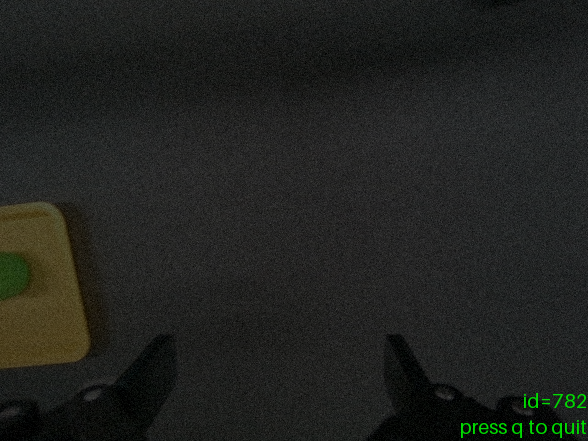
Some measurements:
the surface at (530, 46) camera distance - 497 mm
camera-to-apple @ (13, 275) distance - 552 mm
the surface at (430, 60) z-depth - 508 mm
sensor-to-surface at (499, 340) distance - 550 mm
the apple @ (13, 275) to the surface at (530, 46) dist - 844 mm
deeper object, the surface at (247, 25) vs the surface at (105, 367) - the surface at (105, 367)
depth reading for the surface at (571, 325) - 539 mm
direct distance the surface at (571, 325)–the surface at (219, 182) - 585 mm
